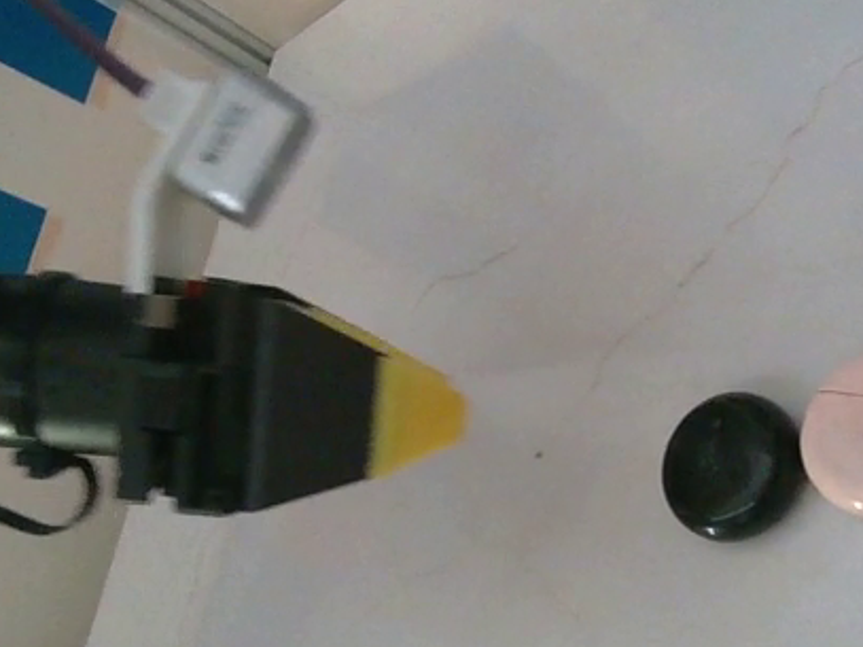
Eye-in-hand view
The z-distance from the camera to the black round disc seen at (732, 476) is 10.3 inches.
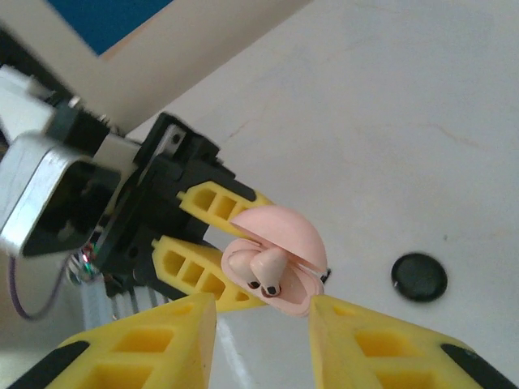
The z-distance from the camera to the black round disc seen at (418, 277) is 11.9 inches.
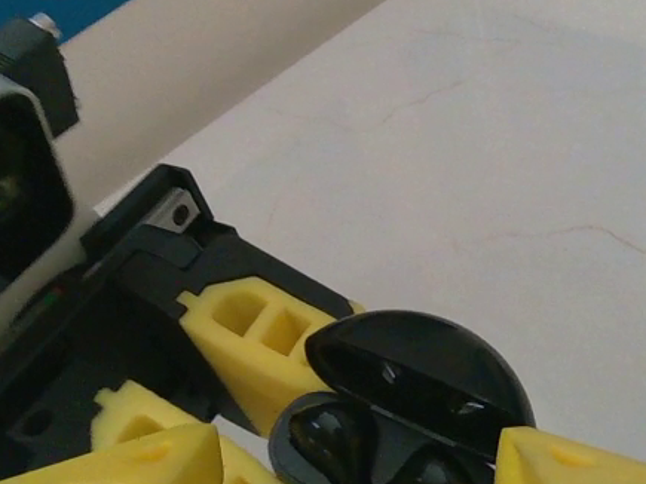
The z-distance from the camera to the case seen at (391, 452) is 4.3 inches.
